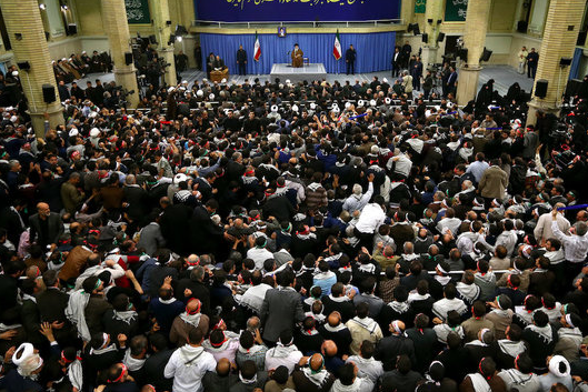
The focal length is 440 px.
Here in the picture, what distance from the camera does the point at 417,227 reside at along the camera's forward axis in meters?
5.59

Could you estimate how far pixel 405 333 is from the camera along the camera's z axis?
3.81 metres

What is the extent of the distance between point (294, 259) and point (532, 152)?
6.13 metres

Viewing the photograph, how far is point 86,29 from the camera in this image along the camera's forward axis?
2211cm

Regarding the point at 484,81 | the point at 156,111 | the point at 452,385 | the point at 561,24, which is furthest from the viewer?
the point at 484,81

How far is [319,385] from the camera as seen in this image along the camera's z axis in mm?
3307

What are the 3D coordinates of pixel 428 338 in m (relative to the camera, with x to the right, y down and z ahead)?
(1.15, 1.21, 3.75)

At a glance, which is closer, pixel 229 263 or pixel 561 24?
pixel 229 263

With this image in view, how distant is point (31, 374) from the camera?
347cm

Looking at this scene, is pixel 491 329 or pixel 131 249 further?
pixel 131 249

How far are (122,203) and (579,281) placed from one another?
19.2 feet

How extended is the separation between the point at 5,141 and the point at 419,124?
7.99 m

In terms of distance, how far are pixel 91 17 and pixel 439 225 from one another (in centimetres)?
2194

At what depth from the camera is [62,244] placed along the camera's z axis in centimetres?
568

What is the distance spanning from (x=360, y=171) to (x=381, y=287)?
9.16 ft

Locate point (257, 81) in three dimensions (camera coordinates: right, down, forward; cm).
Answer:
(-111, -349, 1356)

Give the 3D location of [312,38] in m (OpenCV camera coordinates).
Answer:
(0.85, -6.99, 19.64)

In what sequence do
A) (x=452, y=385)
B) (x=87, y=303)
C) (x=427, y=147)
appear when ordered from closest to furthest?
(x=452, y=385), (x=87, y=303), (x=427, y=147)

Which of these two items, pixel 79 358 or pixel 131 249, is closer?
pixel 79 358

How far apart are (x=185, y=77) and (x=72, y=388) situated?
18.3 m

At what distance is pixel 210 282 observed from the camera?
467cm

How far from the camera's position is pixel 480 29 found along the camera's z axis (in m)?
13.4

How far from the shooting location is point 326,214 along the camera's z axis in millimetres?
6337
